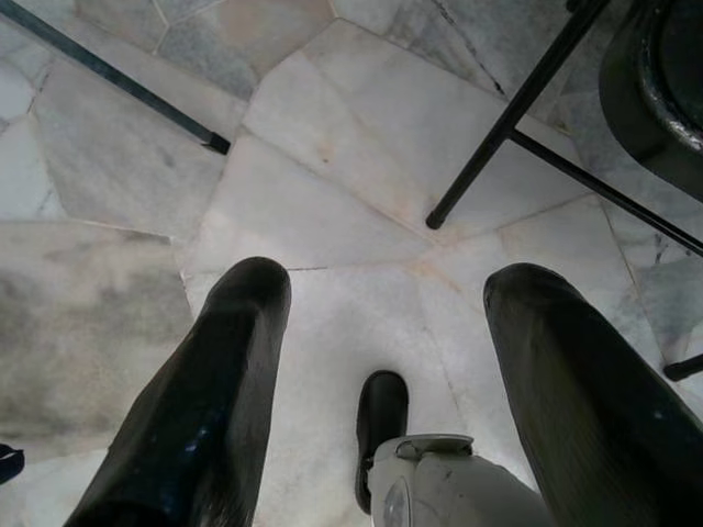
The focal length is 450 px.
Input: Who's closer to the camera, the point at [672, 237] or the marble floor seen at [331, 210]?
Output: point at [672, 237]
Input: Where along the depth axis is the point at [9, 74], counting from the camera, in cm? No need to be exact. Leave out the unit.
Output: 69
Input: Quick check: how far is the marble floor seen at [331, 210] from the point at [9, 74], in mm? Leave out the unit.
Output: 547
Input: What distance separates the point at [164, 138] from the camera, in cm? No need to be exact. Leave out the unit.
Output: 68
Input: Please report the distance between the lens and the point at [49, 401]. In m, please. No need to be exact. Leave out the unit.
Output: 0.65
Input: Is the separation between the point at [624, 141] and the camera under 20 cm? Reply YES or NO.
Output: NO
